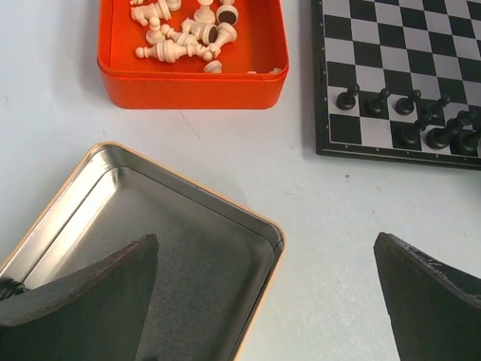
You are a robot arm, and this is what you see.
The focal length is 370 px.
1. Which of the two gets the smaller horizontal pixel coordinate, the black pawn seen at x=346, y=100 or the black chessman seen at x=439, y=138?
The black pawn.
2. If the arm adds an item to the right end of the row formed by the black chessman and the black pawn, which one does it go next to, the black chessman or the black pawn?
The black chessman.
